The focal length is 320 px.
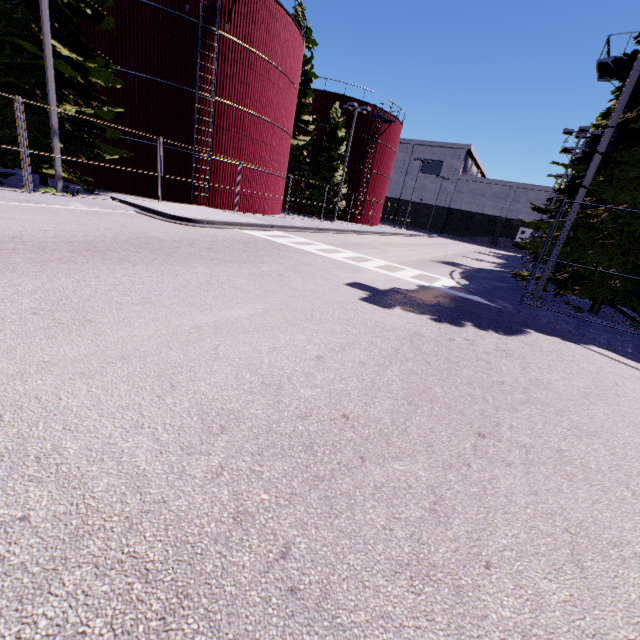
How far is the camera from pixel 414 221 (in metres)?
65.2

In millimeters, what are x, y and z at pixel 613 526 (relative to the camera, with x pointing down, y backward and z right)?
(1628, -2523, 2314)

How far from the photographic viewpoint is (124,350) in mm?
3529

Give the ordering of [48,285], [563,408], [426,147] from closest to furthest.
[563,408], [48,285], [426,147]

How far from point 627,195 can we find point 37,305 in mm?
13411

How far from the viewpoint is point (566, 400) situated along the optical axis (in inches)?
176

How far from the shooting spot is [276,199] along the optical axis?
25.5 metres

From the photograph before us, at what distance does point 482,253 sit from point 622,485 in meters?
34.5

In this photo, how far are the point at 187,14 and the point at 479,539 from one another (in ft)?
77.9

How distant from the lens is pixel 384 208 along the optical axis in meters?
67.9

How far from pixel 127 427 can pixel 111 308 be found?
2579 millimetres

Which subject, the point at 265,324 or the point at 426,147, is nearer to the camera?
the point at 265,324

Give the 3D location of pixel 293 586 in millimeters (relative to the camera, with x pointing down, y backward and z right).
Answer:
(1429, -1716, -142)

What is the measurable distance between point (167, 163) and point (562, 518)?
72.5ft

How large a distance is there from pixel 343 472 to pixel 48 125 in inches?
742

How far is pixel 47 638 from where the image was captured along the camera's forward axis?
136cm

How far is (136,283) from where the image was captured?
5.55 m

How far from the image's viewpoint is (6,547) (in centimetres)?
163

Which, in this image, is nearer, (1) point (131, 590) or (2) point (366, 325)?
(1) point (131, 590)

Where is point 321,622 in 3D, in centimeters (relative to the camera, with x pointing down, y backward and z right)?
(151, -159, 1)

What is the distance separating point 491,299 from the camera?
1009 cm

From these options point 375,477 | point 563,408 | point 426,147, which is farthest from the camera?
point 426,147

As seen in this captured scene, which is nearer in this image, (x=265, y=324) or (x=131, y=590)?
(x=131, y=590)
